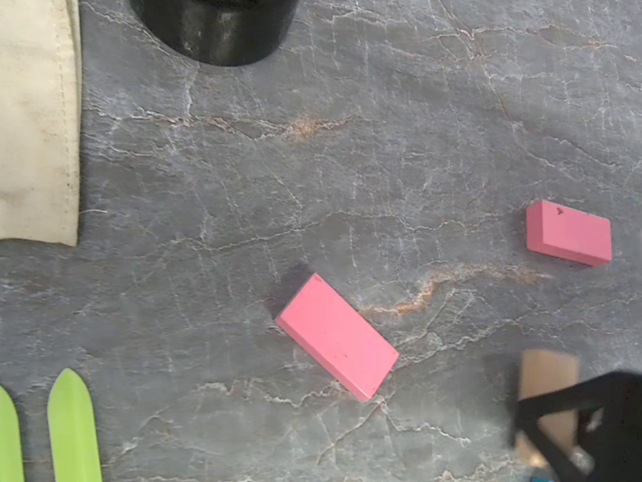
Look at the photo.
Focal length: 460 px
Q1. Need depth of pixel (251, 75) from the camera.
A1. I'd say 0.270 meters.

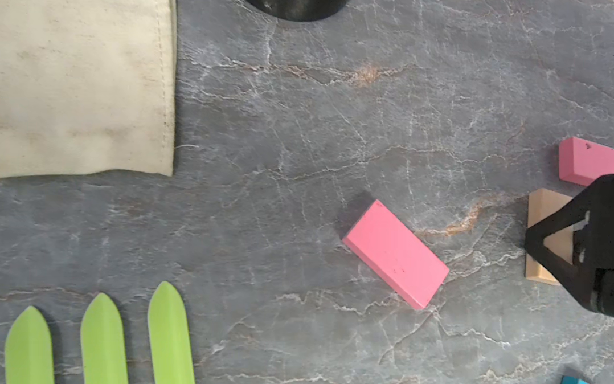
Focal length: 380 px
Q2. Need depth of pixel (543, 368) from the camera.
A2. I'd say 0.221 meters.

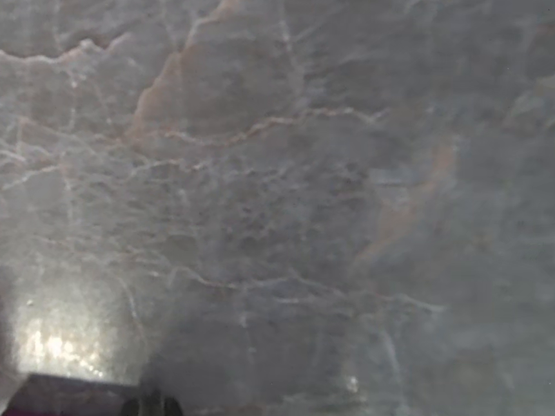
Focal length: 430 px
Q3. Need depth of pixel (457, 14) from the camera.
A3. I'd say 0.081 meters.

